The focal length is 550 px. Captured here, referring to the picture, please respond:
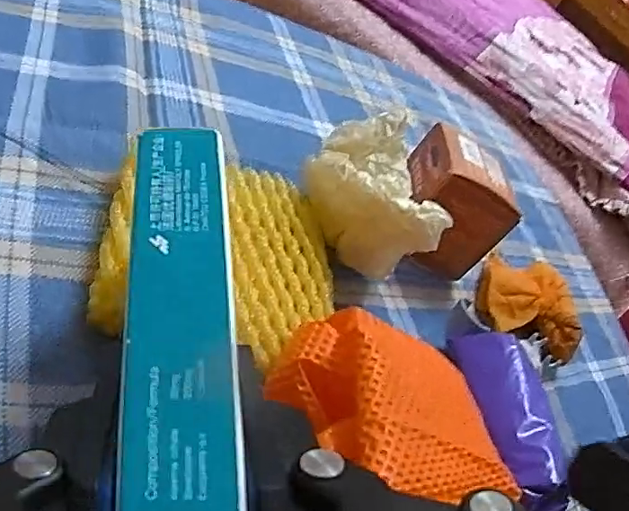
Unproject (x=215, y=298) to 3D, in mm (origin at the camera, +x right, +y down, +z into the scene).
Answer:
(-18, 8, 98)

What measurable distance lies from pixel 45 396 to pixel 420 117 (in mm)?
317

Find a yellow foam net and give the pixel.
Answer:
[275, 262]

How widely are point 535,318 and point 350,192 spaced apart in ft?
0.438

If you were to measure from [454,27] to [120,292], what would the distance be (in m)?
0.816

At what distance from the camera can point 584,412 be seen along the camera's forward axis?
0.265 m

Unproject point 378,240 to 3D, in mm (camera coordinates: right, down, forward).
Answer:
(24, -5, 202)

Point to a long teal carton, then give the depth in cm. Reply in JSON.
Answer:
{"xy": [185, 325], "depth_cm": 9.4}

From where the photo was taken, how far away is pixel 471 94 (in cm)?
79.2

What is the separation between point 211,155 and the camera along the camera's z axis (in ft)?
0.395

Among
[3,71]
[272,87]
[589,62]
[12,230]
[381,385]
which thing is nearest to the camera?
[381,385]

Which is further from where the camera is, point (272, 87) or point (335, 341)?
point (272, 87)

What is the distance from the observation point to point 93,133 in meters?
0.198

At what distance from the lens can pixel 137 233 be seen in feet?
0.341

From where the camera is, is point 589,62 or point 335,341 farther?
point 589,62

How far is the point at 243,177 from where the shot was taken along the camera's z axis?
200mm

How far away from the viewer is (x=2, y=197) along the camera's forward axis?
0.518ft

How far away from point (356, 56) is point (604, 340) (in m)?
0.265

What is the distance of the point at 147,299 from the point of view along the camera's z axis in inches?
3.78
